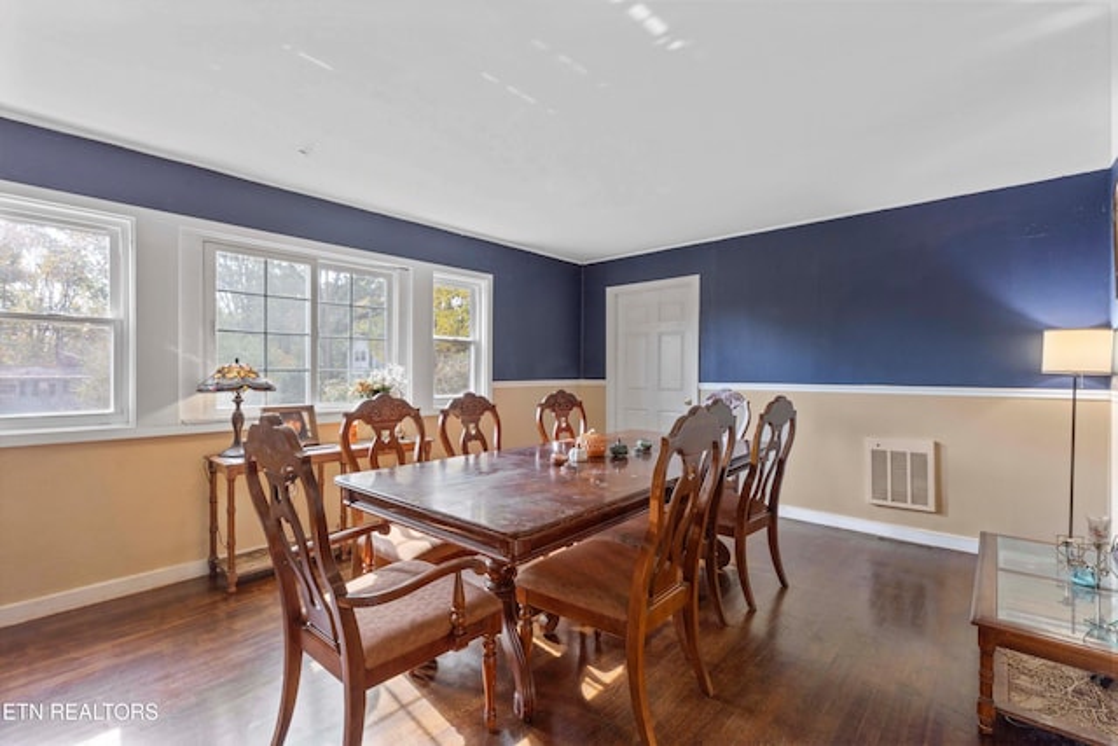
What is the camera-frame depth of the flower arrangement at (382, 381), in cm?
366.6
